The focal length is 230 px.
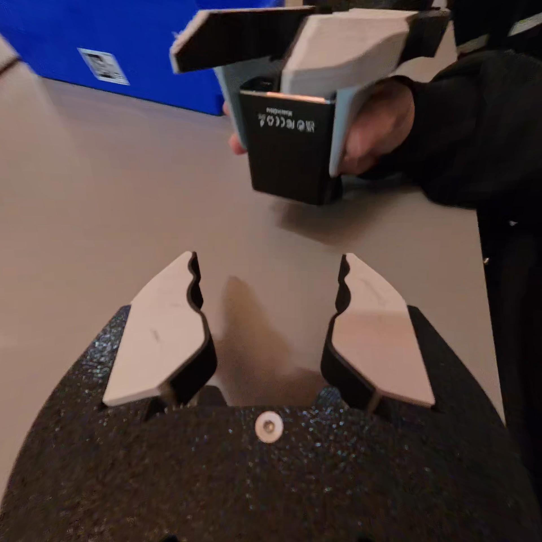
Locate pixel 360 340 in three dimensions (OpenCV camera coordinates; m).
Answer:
(0.029, 0.022, 0.073)

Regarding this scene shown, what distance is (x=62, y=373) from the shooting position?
0.509 feet

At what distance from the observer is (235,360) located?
6.26 inches

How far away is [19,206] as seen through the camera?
0.698 feet

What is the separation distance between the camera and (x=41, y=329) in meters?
0.167

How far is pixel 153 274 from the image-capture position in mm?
185

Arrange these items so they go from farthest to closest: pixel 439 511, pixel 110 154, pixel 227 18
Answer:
1. pixel 110 154
2. pixel 227 18
3. pixel 439 511

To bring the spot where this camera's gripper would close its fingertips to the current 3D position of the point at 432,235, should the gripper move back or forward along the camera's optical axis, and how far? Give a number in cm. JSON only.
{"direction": "forward", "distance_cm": 5.7}

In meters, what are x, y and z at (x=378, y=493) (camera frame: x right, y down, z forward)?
(0.019, 0.039, 0.040)

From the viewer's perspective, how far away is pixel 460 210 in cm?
21.1

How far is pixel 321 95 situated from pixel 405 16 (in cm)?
5.1

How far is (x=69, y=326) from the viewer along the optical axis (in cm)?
16.8

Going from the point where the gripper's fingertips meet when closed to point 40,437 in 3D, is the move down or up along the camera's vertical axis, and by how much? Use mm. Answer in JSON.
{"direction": "down", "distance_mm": 48}

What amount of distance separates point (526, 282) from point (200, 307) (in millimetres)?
267

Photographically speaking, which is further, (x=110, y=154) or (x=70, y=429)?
(x=110, y=154)

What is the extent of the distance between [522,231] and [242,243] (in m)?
0.269

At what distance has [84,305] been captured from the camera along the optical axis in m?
0.175

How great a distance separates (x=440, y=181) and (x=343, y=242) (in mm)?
101

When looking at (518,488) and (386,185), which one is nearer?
(518,488)

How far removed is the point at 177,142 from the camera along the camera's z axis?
25.0cm

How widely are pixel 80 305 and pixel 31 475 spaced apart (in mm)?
164

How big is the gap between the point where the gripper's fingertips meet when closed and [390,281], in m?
0.106

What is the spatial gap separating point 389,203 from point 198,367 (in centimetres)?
22.0

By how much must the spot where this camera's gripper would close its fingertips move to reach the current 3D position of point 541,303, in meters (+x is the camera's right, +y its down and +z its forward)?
(0.212, 0.036, 0.035)

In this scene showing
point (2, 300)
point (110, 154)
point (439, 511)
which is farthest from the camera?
point (110, 154)

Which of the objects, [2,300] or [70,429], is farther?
[2,300]

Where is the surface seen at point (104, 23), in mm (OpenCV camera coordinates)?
(-155, -230, 211)
